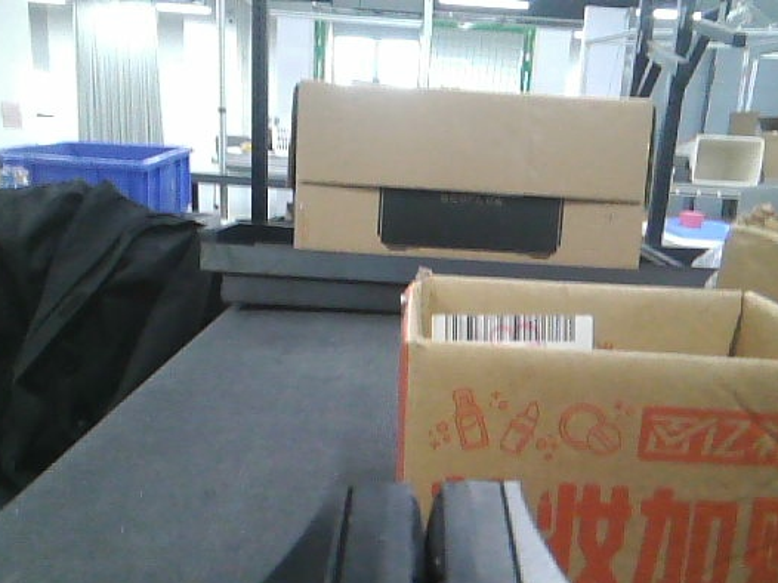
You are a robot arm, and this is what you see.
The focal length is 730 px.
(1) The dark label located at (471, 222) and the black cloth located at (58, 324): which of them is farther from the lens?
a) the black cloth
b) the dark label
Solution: a
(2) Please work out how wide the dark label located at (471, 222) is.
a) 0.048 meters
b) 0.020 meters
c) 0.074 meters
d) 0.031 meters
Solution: c
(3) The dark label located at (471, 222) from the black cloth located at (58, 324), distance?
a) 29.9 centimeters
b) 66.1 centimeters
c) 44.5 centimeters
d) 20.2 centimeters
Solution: b
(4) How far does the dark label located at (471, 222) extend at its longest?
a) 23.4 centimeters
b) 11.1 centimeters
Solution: a
